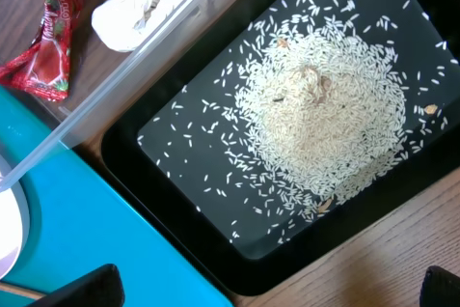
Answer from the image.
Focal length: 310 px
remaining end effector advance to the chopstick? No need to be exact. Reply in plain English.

Approx. 178 mm.

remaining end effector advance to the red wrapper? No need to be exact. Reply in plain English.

Approx. 188 mm.

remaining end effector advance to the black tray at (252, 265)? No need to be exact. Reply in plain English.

Approx. 169 mm.

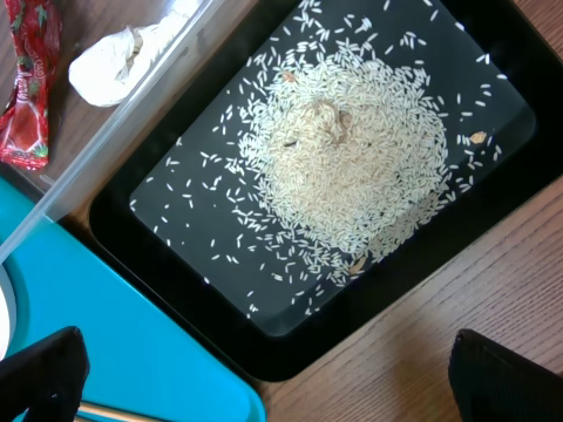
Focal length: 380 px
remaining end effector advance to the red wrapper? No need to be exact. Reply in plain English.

Approx. 196 mm.

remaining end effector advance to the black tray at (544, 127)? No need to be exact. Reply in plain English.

Approx. 170 mm.

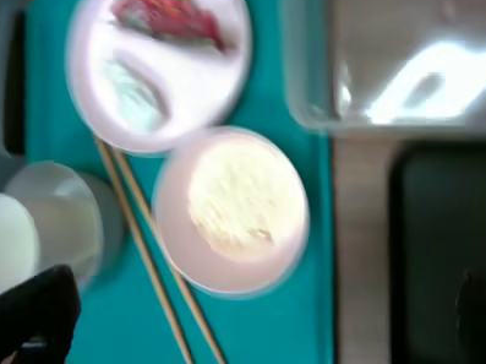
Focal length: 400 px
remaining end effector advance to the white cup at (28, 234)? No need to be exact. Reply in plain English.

Approx. 167 mm.

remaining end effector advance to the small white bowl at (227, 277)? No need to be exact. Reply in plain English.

Approx. 161 mm.

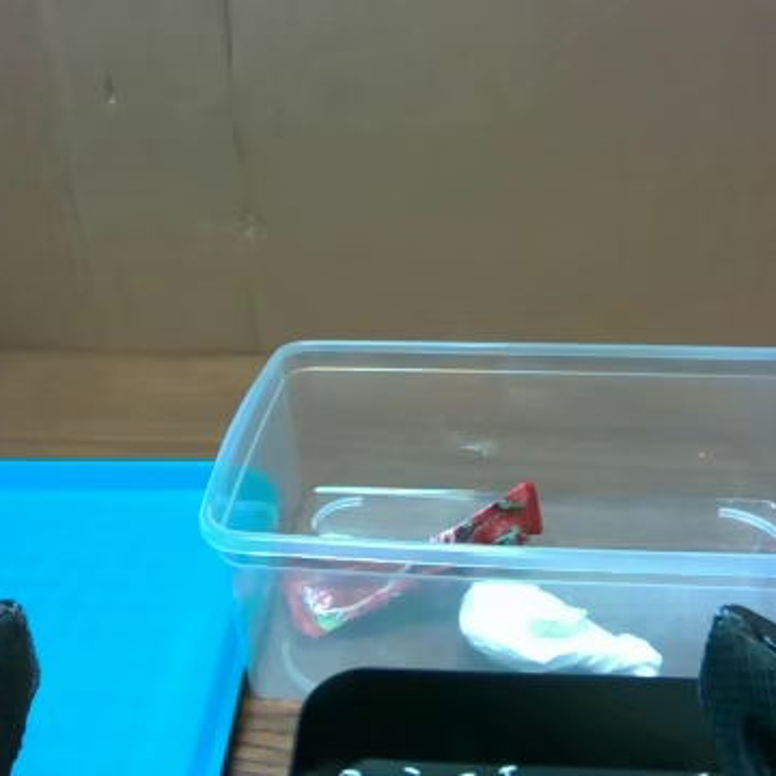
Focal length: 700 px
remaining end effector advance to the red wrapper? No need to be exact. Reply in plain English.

Approx. 137 mm.

